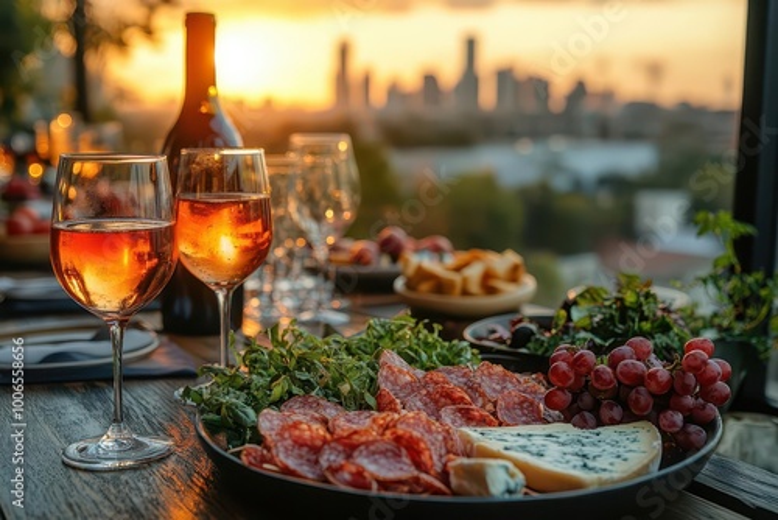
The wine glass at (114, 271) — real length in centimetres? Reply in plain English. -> Looks like 22cm.
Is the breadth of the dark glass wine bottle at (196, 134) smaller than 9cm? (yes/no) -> yes
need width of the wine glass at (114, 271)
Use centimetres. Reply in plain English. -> Just about 8cm.
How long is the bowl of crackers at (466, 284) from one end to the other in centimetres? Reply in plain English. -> 14cm end to end.
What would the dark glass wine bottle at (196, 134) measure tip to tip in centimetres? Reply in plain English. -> Roughly 30cm at its longest.
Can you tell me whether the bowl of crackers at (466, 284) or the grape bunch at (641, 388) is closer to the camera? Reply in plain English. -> That's the grape bunch.
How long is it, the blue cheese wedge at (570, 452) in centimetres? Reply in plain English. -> It comes to about 12cm.
